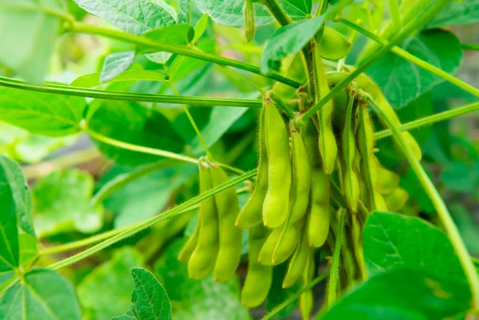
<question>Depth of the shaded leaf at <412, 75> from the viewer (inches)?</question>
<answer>14.5 inches</answer>
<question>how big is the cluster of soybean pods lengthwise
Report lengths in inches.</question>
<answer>4.5 inches</answer>
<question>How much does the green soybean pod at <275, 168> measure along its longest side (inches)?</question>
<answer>2.1 inches</answer>
